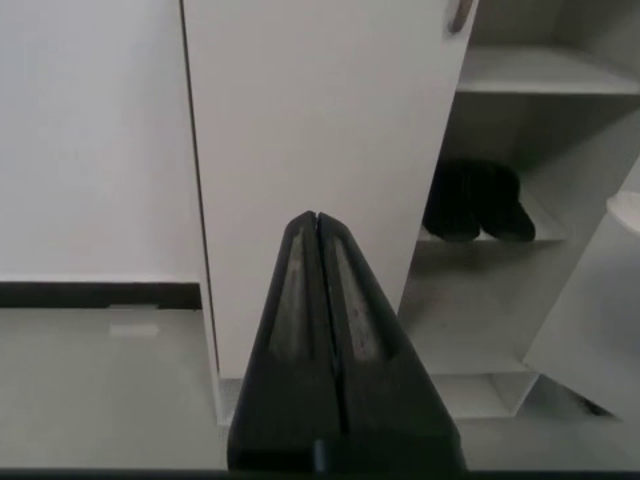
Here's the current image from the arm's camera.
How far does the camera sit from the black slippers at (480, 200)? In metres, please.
Around 0.655m.
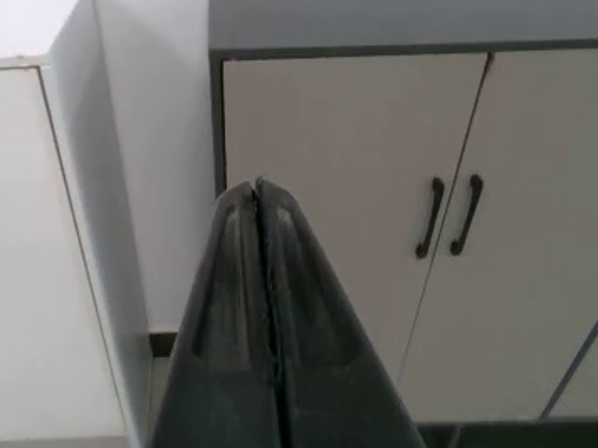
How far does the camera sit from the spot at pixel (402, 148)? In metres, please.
Around 0.750m.
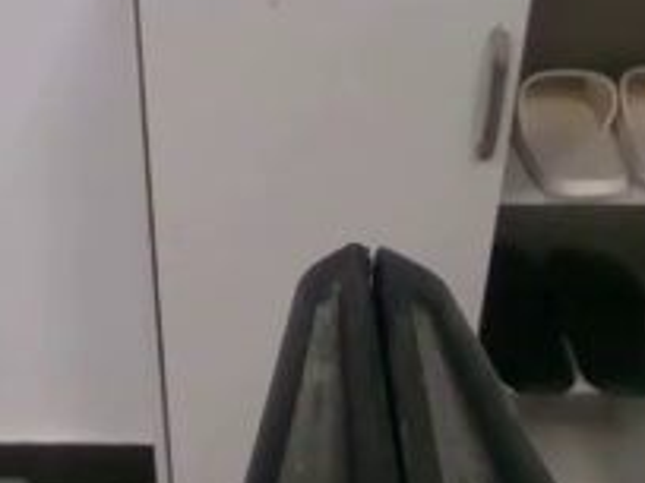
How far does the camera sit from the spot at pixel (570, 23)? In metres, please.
Around 0.989m.
